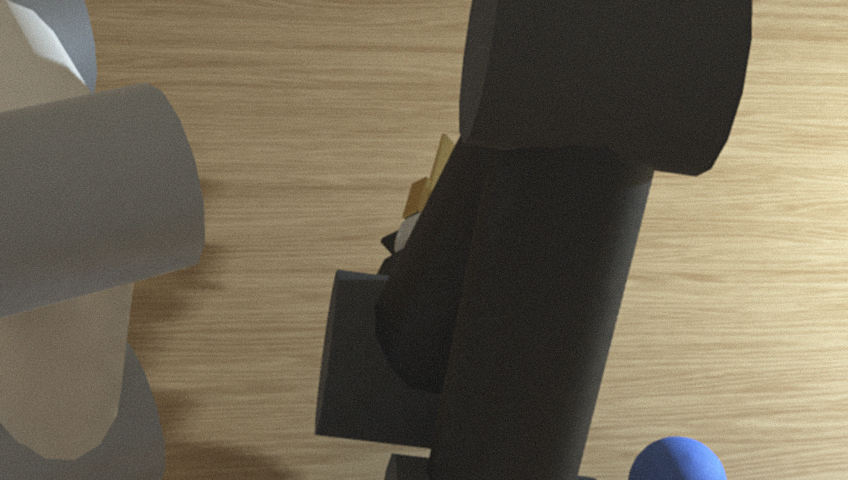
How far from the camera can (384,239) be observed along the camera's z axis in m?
1.068

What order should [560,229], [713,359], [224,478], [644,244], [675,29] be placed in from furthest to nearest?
[644,244] → [713,359] → [224,478] → [560,229] → [675,29]

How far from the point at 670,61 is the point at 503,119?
0.261 ft

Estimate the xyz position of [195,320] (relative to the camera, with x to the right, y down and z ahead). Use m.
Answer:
(-0.168, 0.059, 1.061)

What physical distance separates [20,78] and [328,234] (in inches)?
20.26

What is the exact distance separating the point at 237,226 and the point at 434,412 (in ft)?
1.042

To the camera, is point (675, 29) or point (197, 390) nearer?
point (675, 29)

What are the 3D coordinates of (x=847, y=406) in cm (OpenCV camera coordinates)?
(32.5, 12.8, 110.9)

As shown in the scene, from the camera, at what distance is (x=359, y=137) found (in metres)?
1.239

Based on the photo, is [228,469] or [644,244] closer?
[228,469]

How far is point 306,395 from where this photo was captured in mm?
1028

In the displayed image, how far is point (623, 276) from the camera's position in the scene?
725mm

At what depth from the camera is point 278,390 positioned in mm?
1027

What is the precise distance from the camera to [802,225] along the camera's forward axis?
4.114 feet

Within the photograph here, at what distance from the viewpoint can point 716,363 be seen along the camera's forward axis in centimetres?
111.8

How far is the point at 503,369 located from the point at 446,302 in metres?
0.089

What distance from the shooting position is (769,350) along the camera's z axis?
1.138m

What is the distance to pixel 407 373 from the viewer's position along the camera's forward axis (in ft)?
2.856

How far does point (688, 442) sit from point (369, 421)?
229 millimetres

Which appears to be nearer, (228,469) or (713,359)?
(228,469)

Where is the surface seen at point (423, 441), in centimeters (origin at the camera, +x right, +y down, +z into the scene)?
(0.0, 12.6, 90.5)

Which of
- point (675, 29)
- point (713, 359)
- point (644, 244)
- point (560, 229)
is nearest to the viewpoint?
point (675, 29)

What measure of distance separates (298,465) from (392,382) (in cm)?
14.2
